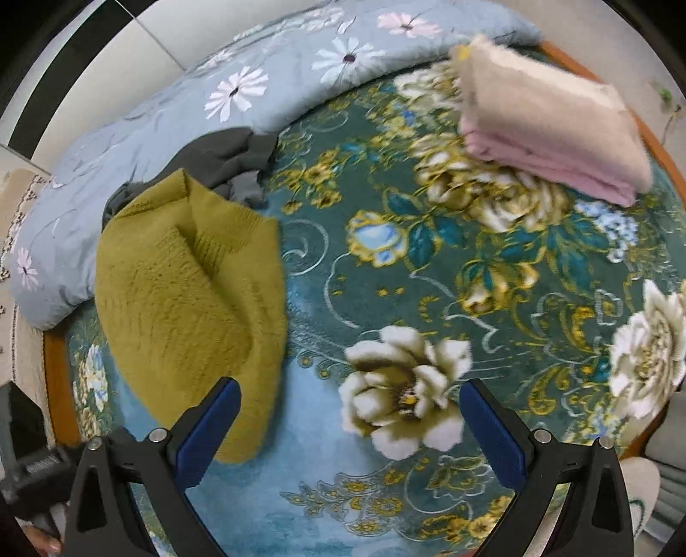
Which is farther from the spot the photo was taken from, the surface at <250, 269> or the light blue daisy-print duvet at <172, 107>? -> The light blue daisy-print duvet at <172, 107>, I'd say.
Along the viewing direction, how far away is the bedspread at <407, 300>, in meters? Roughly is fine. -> 0.31 meters from the camera.
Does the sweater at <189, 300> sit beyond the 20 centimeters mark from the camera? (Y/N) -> Y
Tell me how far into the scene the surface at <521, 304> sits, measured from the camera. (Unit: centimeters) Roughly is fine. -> 27 centimeters or so.
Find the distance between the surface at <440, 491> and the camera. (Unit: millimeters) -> Close to 250 millimeters.
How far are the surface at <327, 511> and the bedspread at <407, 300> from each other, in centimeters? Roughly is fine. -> It's about 31 centimeters.
